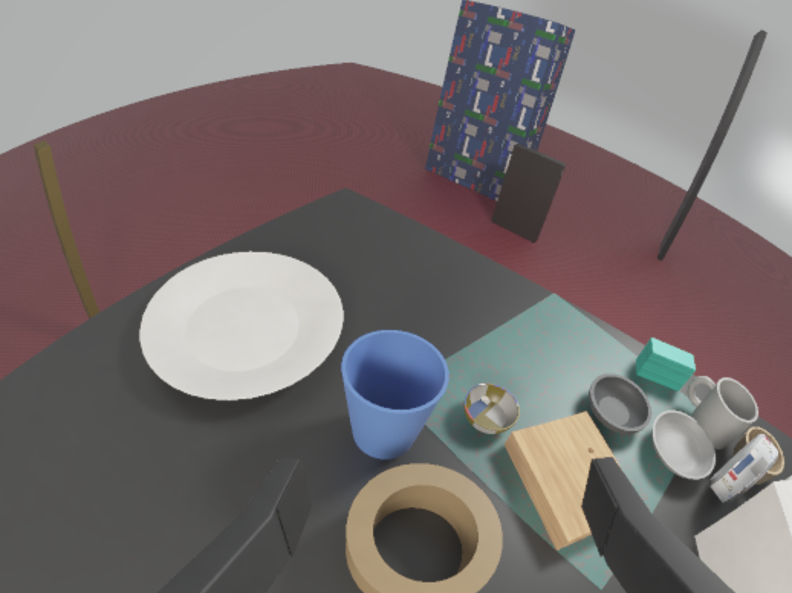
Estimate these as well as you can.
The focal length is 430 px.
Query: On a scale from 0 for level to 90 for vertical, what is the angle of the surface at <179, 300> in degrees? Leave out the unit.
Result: 23
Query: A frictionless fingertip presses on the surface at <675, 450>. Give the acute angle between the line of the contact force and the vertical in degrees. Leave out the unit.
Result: 0
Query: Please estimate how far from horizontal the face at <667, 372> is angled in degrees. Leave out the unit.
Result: 90
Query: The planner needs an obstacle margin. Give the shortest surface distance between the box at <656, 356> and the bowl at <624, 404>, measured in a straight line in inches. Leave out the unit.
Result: 1.8
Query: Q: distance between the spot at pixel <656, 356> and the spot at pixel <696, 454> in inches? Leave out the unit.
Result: 5.2
